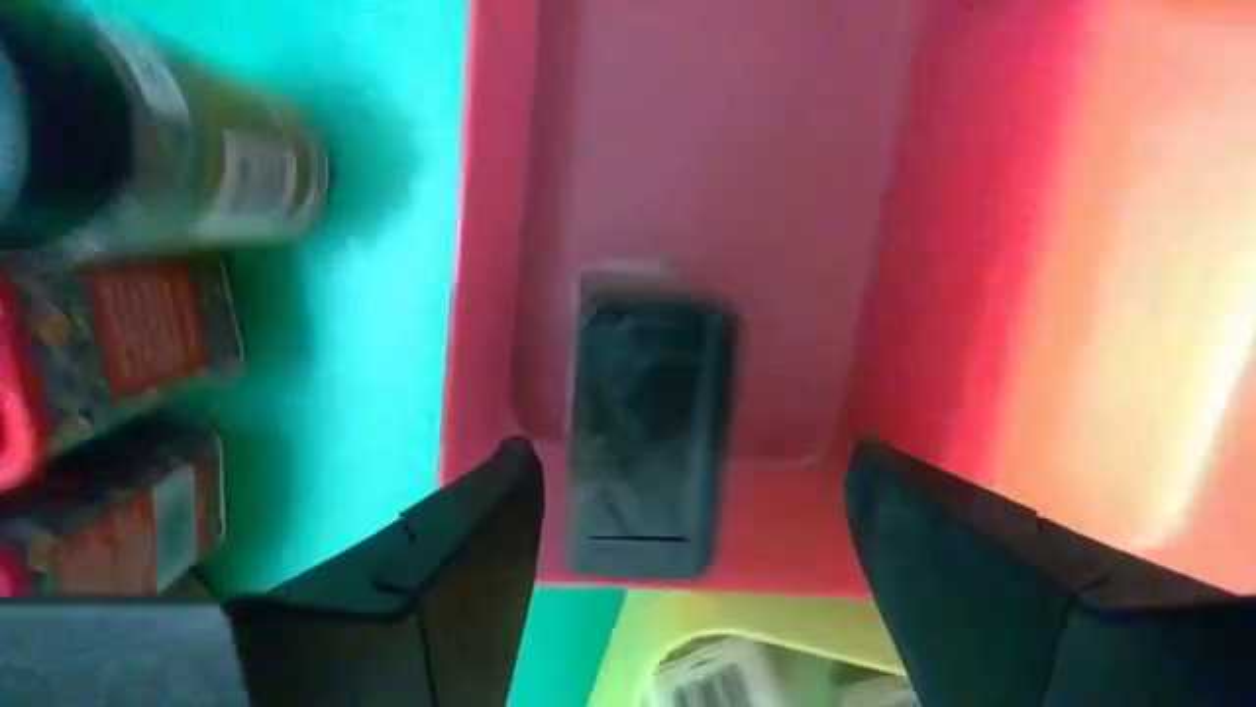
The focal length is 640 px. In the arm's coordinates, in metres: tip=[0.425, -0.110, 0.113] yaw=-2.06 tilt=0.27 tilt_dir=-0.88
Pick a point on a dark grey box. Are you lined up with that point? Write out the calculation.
Dark grey box: pixel (648, 442)
Going straight down, the gripper lands at: (676, 448)
Error right in the picture ≈ -0.005 m
Error up in the picture ≈ 0.002 m
Picture right, in the arm's axes = (cos(yaw), sin(yaw)) = (cos(-2.06), sin(-2.06)) = (-0.470, -0.883)
Picture up, in the arm's axes = (-sin(yaw), cos(yaw)) = (0.883, -0.470)
Move = error right × picture right + error up × picture up = -0.005 × (-0.470, -0.883) + 0.002 × (0.883, -0.470) = (0.004, 0.003) m
New position = tip + move = (0.425, -0.110) + (0.004, 0.003) = (0.429, -0.107) m
Distance to move = √(0.004² + 0.003²) = 0.005 m
Lined up (within 0.02 m)? 0.005 < 0.02, so yes
